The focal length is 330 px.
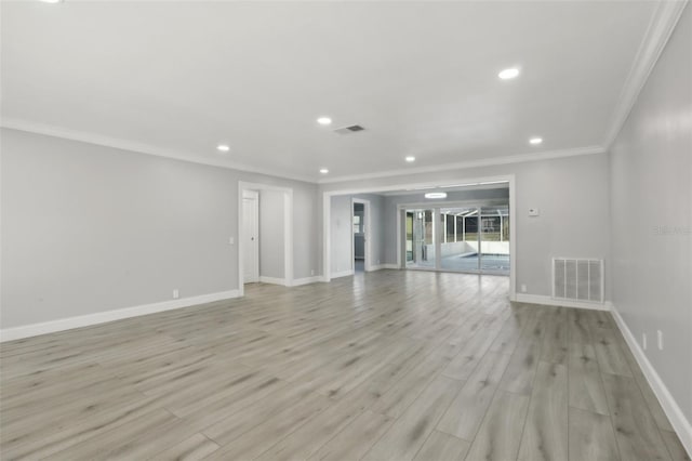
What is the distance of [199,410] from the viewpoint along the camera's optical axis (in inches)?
92.0

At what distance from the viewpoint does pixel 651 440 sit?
1.97 m

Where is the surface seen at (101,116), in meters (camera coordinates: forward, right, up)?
(3.80, -2.86, 1.33)

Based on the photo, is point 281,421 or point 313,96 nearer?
point 281,421

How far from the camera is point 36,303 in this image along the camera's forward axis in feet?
13.3

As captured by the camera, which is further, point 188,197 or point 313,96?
point 188,197

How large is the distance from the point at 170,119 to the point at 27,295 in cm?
278

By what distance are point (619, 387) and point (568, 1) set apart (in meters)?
2.85

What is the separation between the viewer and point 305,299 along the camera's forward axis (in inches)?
245

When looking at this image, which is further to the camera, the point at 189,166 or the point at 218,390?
the point at 189,166

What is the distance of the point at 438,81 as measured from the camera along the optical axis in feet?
9.58

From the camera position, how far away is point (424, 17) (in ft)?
6.75

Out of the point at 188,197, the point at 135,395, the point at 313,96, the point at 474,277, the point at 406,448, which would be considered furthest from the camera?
the point at 474,277

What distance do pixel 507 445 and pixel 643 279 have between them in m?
2.14

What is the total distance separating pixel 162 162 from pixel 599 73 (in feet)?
18.9

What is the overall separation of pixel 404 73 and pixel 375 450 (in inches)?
109

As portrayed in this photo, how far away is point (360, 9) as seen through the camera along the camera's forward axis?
6.48ft

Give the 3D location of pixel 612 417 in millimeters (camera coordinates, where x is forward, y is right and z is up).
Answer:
(2225, 1819, -1273)

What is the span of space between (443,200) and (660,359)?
813cm

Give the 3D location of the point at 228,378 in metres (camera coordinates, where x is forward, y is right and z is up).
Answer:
(2.86, -1.03, -1.29)

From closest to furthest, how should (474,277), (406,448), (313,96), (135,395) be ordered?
1. (406,448)
2. (135,395)
3. (313,96)
4. (474,277)

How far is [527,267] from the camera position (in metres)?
5.72

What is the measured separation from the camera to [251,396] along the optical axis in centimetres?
253
